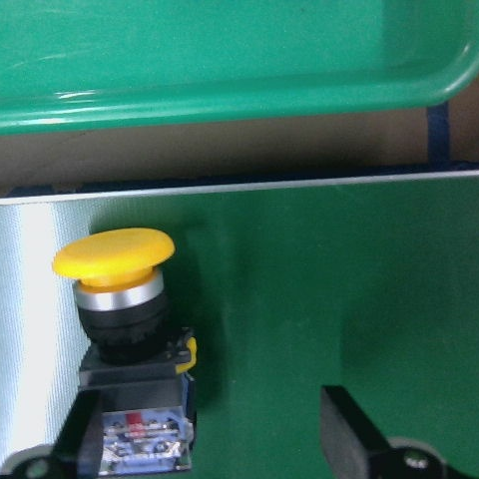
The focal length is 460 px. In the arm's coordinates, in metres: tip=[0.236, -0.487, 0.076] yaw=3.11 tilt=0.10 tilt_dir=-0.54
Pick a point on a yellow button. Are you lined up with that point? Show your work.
Yellow button: pixel (116, 258)
Where the gripper would land: (209, 388)
Gap right in the picture ~ -0.028 m
Gap up in the picture ~ 0.053 m
Picture right, in the arm's axes = (cos(yaw), sin(yaw)) = (cos(3.11), sin(3.11)) = (-1.000, 0.032)
Picture up, in the arm's axes = (-sin(yaw), cos(yaw)) = (-0.032, -1.000)
Move = gap right * picture right + gap up * picture up = -0.028 * (-1.000, 0.032) + 0.053 * (-0.032, -1.000) = (0.026, -0.054) m
Target = tip + move = (0.236, -0.487) + (0.026, -0.054) = (0.262, -0.541) m
Length of the move = sqrt(0.026**2 + (-0.054)**2) = 0.060 m
Lined up (within 0.02 m)? 0.060 >= 0.02, so no
